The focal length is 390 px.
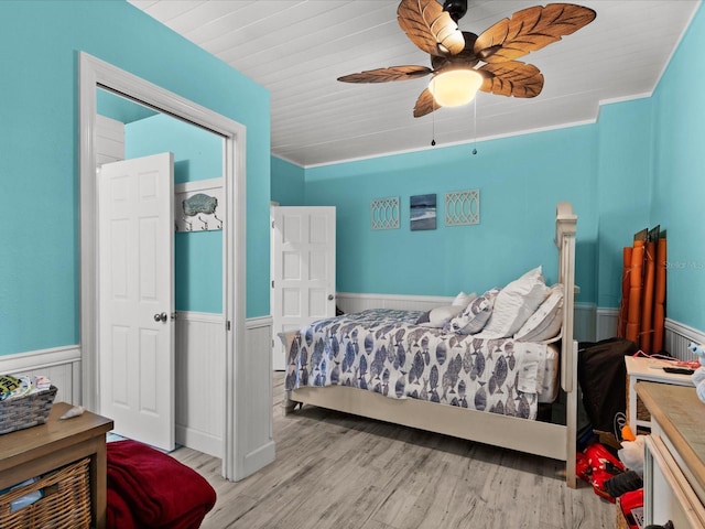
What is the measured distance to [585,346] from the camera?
9.93ft

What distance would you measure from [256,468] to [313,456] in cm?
40

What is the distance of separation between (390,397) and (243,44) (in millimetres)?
2570

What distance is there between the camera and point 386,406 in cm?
292

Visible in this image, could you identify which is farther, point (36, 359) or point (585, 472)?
point (585, 472)

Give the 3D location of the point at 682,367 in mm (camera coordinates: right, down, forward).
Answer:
(1557, 486, 1849)

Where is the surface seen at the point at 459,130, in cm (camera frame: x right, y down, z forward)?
(109, -136, 397)

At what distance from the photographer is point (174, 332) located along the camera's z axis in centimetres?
277

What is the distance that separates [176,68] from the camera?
1.99 metres

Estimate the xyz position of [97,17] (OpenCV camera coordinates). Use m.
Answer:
(-1.05, -1.02, 1.62)

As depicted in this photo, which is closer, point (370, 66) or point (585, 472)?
point (585, 472)

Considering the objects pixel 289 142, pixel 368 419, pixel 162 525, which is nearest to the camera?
pixel 162 525

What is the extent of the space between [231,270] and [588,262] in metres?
3.22

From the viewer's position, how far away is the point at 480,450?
2771mm

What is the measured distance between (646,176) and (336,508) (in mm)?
3402

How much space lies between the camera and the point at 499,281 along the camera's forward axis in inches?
162

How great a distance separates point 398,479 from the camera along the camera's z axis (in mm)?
2373

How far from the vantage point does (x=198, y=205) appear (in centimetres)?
274

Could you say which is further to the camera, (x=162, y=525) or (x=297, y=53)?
(x=297, y=53)

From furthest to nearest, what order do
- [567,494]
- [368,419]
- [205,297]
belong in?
[368,419], [205,297], [567,494]

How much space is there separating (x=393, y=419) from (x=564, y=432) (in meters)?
1.12

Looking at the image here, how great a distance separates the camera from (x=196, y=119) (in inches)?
82.2

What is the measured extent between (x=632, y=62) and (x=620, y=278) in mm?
1662
